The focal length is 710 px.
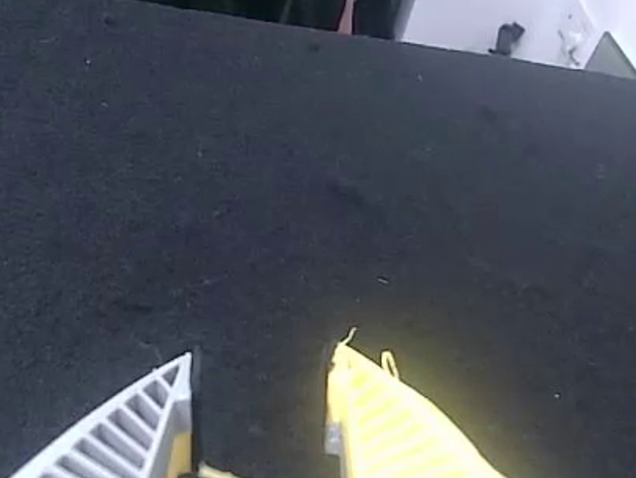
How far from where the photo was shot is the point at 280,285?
0.273 metres

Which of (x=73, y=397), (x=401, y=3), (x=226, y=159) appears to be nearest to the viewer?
(x=73, y=397)

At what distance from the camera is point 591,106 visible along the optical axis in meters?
0.421

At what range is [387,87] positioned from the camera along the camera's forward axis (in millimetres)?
392

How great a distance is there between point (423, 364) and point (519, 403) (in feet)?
0.117

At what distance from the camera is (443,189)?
0.338 m

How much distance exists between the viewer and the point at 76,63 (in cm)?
35.1

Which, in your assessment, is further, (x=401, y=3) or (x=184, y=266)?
(x=401, y=3)

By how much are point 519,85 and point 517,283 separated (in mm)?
163

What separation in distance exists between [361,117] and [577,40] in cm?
142.3

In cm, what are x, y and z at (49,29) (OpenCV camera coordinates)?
(-13.9, -10.9, 36.9)

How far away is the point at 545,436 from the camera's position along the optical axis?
0.816 ft

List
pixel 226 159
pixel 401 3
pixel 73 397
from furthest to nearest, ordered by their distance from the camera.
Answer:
1. pixel 401 3
2. pixel 226 159
3. pixel 73 397

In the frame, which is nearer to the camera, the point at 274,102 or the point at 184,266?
the point at 184,266

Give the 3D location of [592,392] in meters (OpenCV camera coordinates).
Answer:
(0.101, 0.057, 0.268)

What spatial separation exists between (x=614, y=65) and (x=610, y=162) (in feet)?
3.932

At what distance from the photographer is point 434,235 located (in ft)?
1.027

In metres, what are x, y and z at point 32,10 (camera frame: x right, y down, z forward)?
(-0.153, -0.122, 0.379)

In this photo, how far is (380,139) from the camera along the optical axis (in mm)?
356

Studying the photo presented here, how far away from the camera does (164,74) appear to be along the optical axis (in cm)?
35.9

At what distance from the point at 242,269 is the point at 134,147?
0.277 feet

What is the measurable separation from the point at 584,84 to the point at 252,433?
0.318 meters
